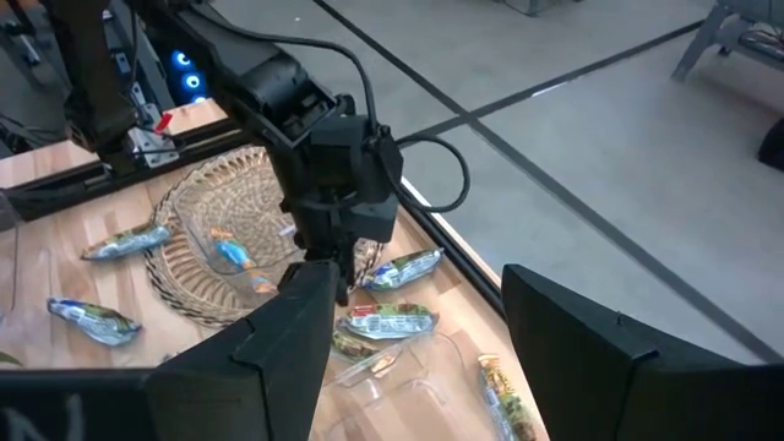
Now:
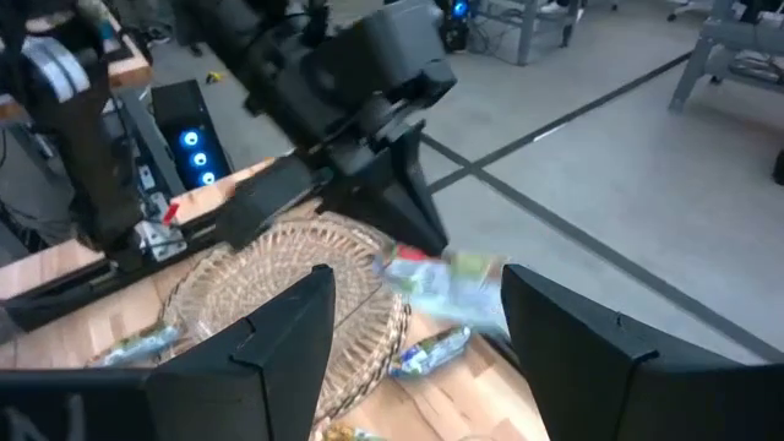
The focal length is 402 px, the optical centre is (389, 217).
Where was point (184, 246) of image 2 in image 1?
[176, 156]
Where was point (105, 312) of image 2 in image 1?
[100, 210]
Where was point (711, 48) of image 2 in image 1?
[725, 17]
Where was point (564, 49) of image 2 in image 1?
[578, 5]
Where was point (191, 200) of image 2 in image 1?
[184, 113]
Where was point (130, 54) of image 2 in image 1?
out of view
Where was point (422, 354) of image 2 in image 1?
[394, 271]
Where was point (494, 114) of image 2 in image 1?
[496, 65]
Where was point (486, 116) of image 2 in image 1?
[489, 67]
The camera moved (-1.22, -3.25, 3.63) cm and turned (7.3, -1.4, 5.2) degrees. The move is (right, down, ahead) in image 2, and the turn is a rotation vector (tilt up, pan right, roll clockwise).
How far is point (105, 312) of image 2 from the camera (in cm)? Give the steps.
Match in image 1: (100, 210)
Lens distortion: small
Without the rotation = (100, 210) rotated by (-7.3, 1.4, -5.2) degrees = (115, 287)
Shift in y = 287 - 312 = -25 px
Pixels from centre = 287 - 217 = 70 px
Depth = (focal length × move down - pixels from centre × move ahead) / shift = (402 × (-3.25) - 70 × 3.63) / (-25) = (-1306.5 - 254.1) / (-25) = -1560.6 / (-25) = 62.4 cm
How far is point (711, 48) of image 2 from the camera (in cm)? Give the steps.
Match in image 1: (725, 17)
Lens distortion: small
Without the rotation = (725, 17) rotated by (-7.3, 1.4, -5.2) degrees = (705, 46)
Shift in x = 705 - 711 = -6 px, too small to triangulate
Depth by eye ≈ 246.8 cm
